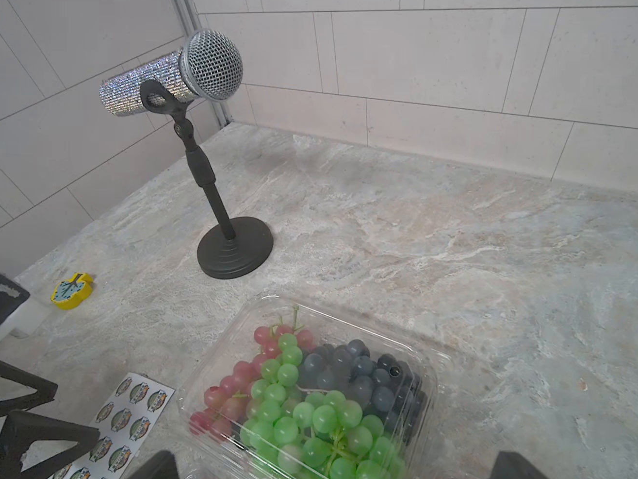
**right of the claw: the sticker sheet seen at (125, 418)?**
No

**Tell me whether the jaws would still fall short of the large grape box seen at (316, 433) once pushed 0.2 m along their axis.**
No

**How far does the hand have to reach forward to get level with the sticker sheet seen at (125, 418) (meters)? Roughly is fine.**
Estimated 0.19 m.

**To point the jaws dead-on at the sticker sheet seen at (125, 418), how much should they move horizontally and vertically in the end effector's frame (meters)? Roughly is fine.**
You'd move 0.23 m left and 0.20 m down.

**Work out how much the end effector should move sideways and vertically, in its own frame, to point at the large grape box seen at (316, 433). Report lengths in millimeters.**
Move 14 mm left and 121 mm down.

